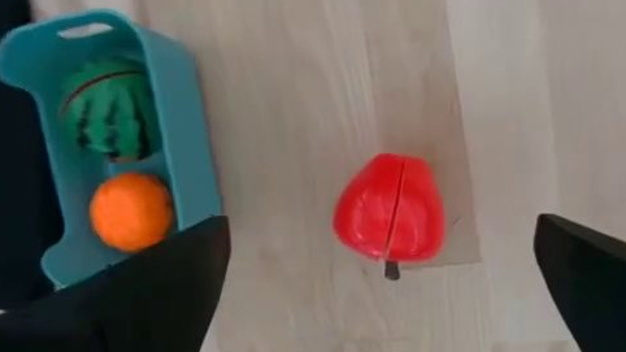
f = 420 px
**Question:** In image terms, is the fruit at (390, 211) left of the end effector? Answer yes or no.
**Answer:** No.

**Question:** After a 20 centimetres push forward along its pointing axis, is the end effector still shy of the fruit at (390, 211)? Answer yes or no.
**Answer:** No.

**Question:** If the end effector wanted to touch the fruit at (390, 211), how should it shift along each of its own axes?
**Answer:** Right: 1.3 centimetres / down: 4.0 centimetres / forward: 8.9 centimetres.

